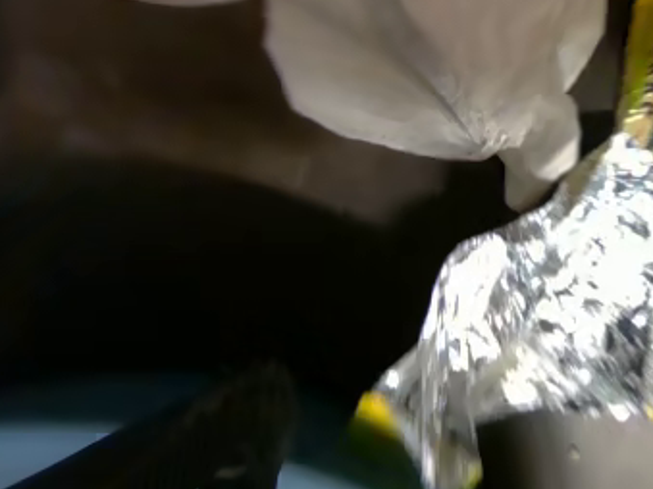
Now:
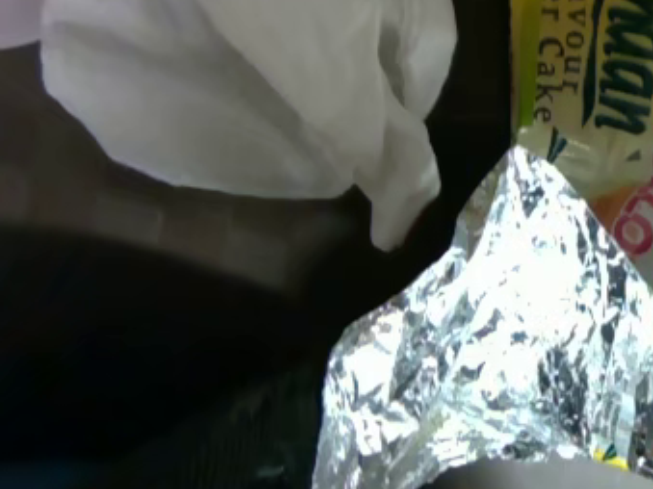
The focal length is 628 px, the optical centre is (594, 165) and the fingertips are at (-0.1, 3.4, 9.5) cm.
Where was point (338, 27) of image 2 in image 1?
[515, 17]
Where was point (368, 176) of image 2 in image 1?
[515, 144]
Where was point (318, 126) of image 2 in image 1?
[482, 98]
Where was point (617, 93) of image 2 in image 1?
out of view
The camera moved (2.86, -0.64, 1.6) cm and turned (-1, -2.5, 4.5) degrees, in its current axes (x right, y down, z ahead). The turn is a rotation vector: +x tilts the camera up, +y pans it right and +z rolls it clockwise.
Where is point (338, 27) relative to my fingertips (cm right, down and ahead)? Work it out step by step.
Same point in image 1: (515, 17)
Lens distortion: small
Corrected for the turn = (515, 17) rotated by (1, 2.5, -4.5) degrees = (531, 12)
Shift in x = 531 - 338 = 193 px
Pixels from centre = 531 - 594 = -63 px
Depth = (focal length × move right - pixels from centre × move ahead) / shift = (628 × 2.86 - (-63) × 1.6) / 193 = (1796.08 - (-100.8)) / 193 = 1896.88 / 193 = 9.8 cm
Right of the camera = (x - centre x) × depth / focal length = (338 - 594) × 9.8 / 628 = -4.0 cm
Down from the camera = (y - centre y) × depth / focal length = (27 - 165) × 9.8 / 628 = -2.2 cm
From the fingertips = (right, down, depth) - fingertips = (-4.0, -2.2, 9.8) - (-0.1, 3.4, 9.5) = (-3.9, -5.6, 0.3) cm
Between the fingers? no
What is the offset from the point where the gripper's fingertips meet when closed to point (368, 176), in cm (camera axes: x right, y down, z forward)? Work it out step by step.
Same point in image 1: (515, 144)
Lens distortion: small
Corrected for the turn = (515, 144) rotated by (1, 2.5, -4.5) degrees = (541, 138)
Shift in x = 541 - 368 = 173 px
Pixels from centre = 541 - 594 = -53 px
Depth = (focal length × move right - pixels from centre × move ahead) / shift = (628 × 2.86 - (-53) × 1.6) / 173 = (1796.08 - (-84.8)) / 173 = 1880.88 / 173 = 10.9 cm
Right of the camera = (x - centre x) × depth / focal length = (368 - 594) × 10.9 / 628 = -3.9 cm
Down from the camera = (y - centre y) × depth / focal length = (176 - 165) × 10.9 / 628 = 0.2 cm
From the fingertips = (right, down, depth) - fingertips = (-3.9, 0.2, 10.9) - (-0.1, 3.4, 9.5) = (-3.8, -3.2, 1.4) cm
Between the fingers? no
